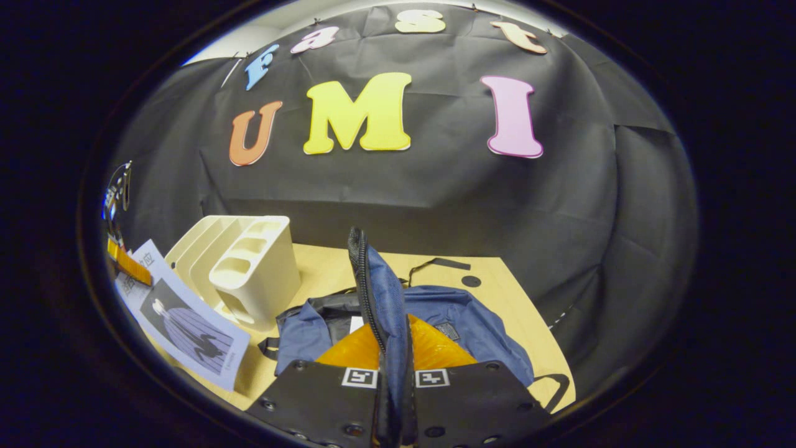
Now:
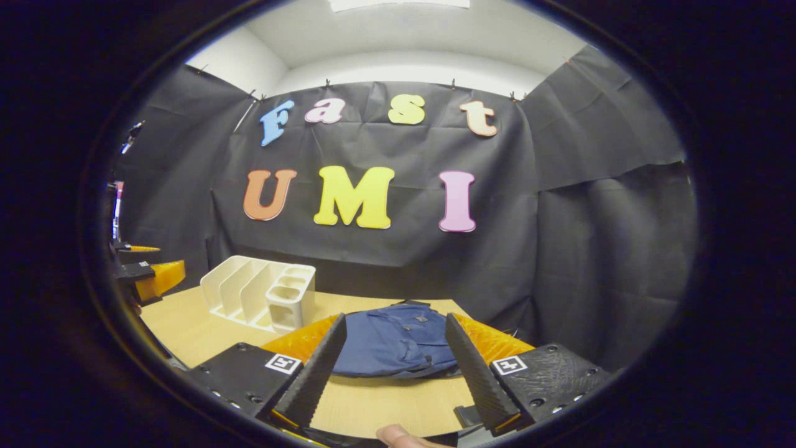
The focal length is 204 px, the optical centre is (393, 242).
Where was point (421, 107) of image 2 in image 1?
[440, 19]
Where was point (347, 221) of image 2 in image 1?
[347, 145]
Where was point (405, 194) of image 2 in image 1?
[430, 102]
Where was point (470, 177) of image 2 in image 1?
[527, 86]
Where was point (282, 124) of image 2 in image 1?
[266, 64]
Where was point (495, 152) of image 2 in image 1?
[551, 69]
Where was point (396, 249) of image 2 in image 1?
[421, 179]
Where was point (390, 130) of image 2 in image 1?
[400, 39]
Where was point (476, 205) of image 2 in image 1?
[538, 122]
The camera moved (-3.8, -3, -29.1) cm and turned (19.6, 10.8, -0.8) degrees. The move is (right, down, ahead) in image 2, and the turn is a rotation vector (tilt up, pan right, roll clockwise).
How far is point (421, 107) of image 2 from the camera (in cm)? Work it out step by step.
In image 1: (440, 19)
Lens distortion: too large to triangulate
Depth by eye ≈ 88.5 cm
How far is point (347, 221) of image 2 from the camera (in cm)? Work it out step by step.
In image 1: (347, 145)
Lens distortion: too large to triangulate
Depth by eye ≈ 87.0 cm
